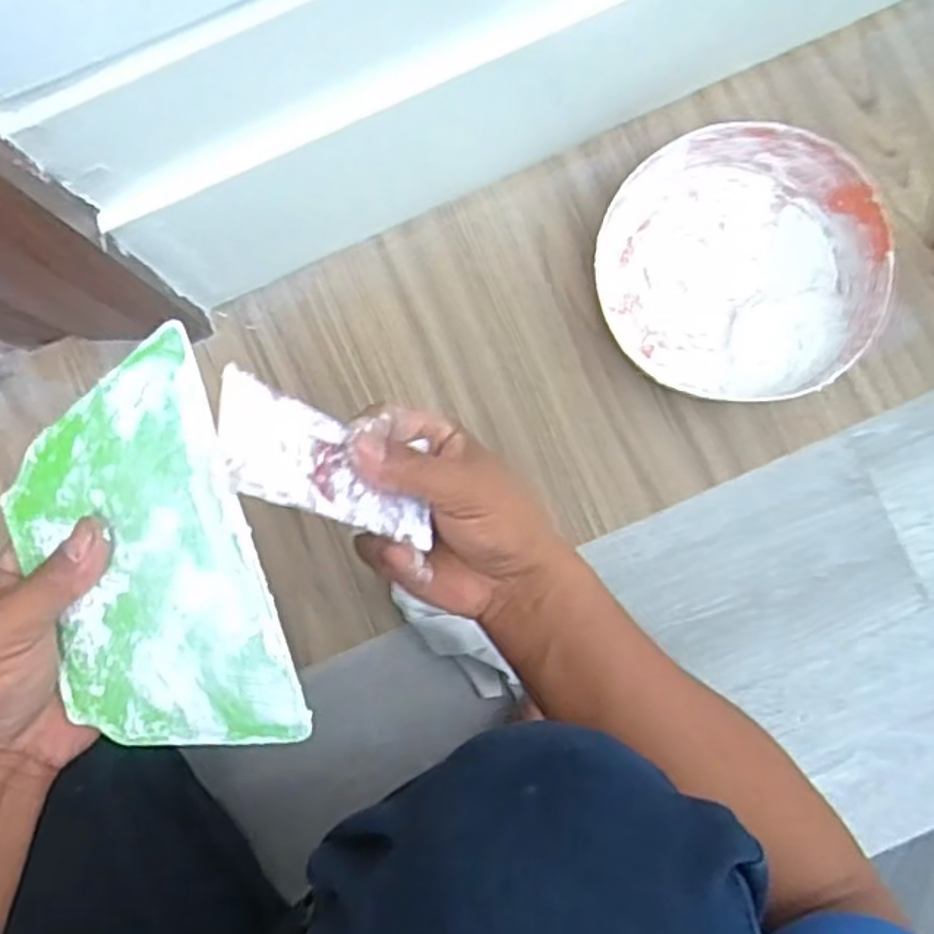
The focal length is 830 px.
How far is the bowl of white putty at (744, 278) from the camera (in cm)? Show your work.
Edges: (593, 261), (895, 261)
Real size ≈ 23.1 cm
Apparent size = 895 - 593 = 302 px
Depth = focal length × real size / apparent size = 830 × 23.1 / 302 = 63.5 cm
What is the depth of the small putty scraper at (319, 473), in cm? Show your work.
Edges: (217, 418), (433, 535)
Real size ≈ 10.7 cm
Apparent size = √((433 - 217)² + (535 - 418)²) = 246 px
Depth = focal length × real size / apparent size = 830 × 10.7 / 246 = 36.1 cm
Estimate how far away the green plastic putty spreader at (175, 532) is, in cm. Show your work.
Edges: (167, 321), (303, 741)
Real size ≈ 18.8 cm
Apparent size = √((303 - 167)² + (741 - 321)²) = 441 px
Depth = focal length × real size / apparent size = 830 × 18.8 / 441 = 35.4 cm
